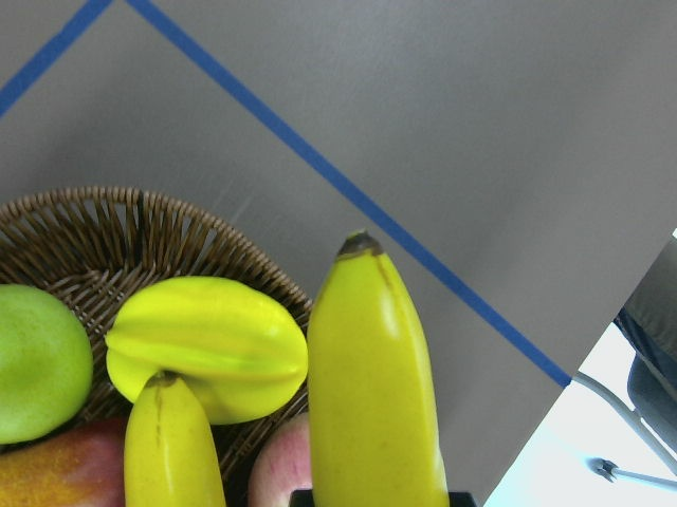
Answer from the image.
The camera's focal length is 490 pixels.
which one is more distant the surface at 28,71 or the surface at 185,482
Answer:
the surface at 28,71
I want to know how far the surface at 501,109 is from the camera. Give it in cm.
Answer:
34.3 centimetres
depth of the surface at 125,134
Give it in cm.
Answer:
29.0 centimetres
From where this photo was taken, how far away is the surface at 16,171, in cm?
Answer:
27.7 centimetres
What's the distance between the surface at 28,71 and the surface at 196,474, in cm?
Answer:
24.1 centimetres
